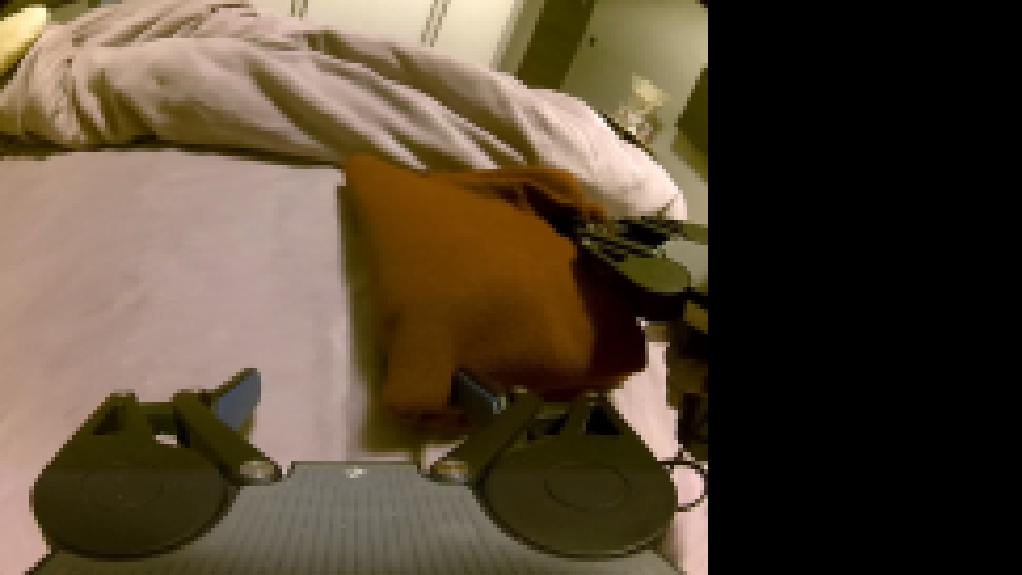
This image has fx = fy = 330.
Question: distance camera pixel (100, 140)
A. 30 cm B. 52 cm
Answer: A.

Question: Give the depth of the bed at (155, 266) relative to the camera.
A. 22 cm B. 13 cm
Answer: A.

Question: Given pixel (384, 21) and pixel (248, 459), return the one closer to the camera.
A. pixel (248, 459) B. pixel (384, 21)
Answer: A.

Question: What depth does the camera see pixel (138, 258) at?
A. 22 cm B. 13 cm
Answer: A.

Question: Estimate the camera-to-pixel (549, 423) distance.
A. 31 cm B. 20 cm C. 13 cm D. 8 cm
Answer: D.

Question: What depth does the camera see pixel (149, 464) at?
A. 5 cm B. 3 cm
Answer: A.

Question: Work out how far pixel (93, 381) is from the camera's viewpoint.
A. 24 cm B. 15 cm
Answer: B.

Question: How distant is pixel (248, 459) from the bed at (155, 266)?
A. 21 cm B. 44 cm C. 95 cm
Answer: A.

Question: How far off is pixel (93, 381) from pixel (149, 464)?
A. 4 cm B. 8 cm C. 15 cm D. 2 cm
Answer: C.

